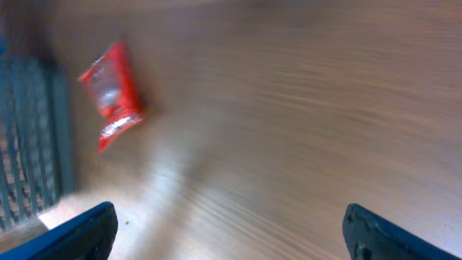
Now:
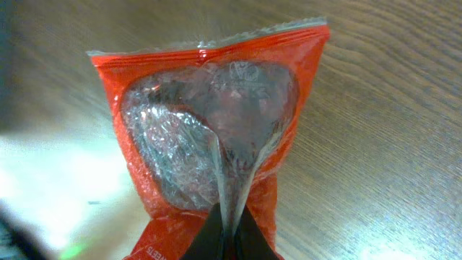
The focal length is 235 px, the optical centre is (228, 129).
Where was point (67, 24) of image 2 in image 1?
[90, 116]
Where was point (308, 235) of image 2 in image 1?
[224, 196]
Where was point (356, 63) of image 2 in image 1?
[204, 87]
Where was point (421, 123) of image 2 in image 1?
[240, 106]
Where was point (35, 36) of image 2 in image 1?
[78, 129]
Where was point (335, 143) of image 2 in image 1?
[213, 133]
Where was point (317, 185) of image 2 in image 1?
[216, 161]
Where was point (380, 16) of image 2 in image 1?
[204, 62]
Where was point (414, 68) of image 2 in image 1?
[225, 80]
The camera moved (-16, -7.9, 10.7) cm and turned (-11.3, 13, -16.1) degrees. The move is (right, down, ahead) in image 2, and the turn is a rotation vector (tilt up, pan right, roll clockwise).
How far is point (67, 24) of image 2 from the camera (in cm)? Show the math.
Same point in image 1: (90, 116)
Lens distortion: small
Without the rotation = (90, 116) rotated by (11.3, -13, 16.1) degrees = (15, 5)
Shift in x = 15 - 67 = -52 px
Pixels from centre = 15 - 228 = -213 px
Depth = (focal length * move right - pixels from centre * move ahead) / shift = (235 * (-16) - (-213) * 10.7) / (-52) = (-3760 - (-2279.1)) / (-52) = -1480.9 / (-52) = 28.5 cm
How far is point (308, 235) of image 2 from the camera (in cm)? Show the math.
Same point in image 1: (224, 196)
Lens distortion: small
Without the rotation = (224, 196) rotated by (11.3, -13, 16.1) degrees = (159, 139)
Shift in x = 159 - 308 = -149 px
Pixels from centre = 159 - 228 = -69 px
Depth = (focal length * move right - pixels from centre * move ahead) / shift = (235 * (-16) - (-69) * 10.7) / (-149) = (-3760 - (-738.3)) / (-149) = -3021.7 / (-149) = 20.3 cm
